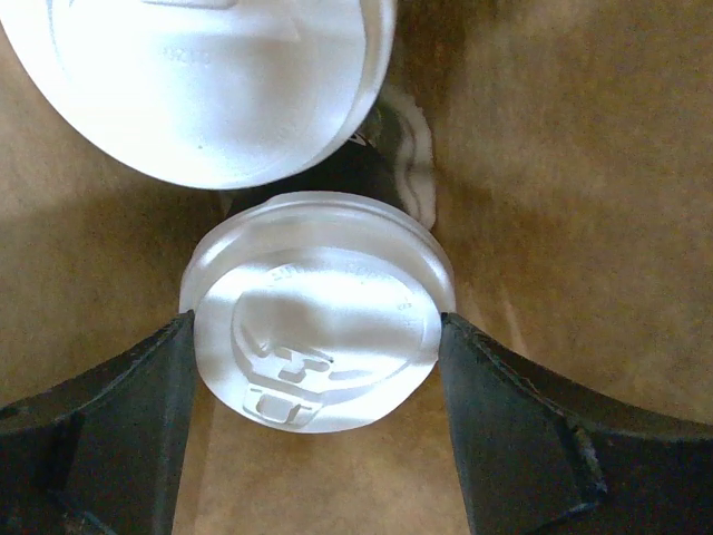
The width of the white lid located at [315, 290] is 2.8 inches.
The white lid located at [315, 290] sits 5.4 inches from the camera.
